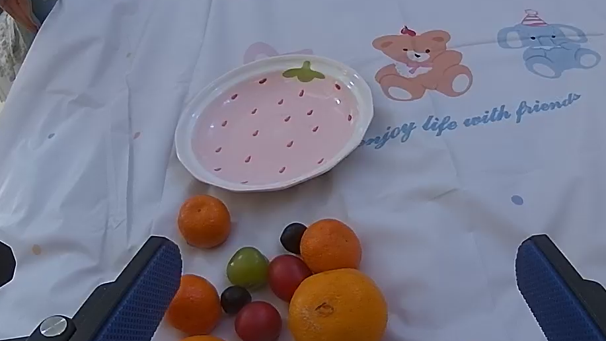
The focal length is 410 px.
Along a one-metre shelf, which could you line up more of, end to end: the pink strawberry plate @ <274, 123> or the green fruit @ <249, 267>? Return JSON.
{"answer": "the green fruit"}
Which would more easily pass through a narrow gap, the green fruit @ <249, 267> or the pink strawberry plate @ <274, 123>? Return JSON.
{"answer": "the green fruit"}
